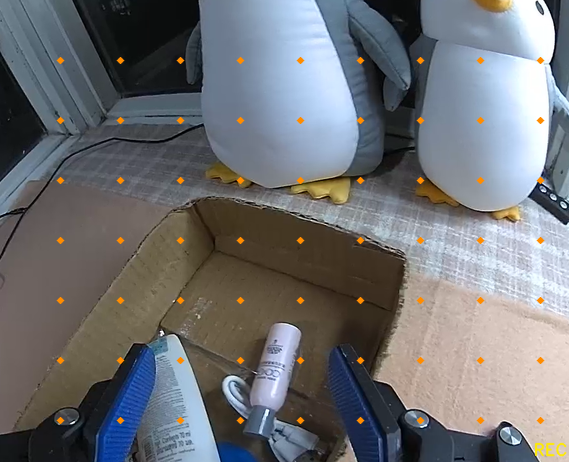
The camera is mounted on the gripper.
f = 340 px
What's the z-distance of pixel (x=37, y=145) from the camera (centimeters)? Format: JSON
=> {"result_cm": 49.1}
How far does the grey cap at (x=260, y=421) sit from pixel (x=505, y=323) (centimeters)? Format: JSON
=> {"result_cm": 18.6}
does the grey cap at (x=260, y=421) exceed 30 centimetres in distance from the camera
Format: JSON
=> {"result": false}
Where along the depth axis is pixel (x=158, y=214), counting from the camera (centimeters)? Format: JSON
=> {"result_cm": 33.2}
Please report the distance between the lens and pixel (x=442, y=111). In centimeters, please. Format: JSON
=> {"result_cm": 23.1}
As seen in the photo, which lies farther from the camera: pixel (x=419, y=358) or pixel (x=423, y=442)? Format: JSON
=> {"result": "pixel (x=419, y=358)"}
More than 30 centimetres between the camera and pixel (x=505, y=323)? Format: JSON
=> {"result": false}
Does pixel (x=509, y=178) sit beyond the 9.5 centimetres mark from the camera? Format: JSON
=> {"result": true}
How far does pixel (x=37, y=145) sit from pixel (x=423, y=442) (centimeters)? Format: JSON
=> {"result_cm": 67.6}
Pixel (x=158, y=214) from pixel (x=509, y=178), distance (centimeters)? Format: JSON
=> {"result_cm": 32.6}
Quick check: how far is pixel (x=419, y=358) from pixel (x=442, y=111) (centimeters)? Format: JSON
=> {"result_cm": 18.0}
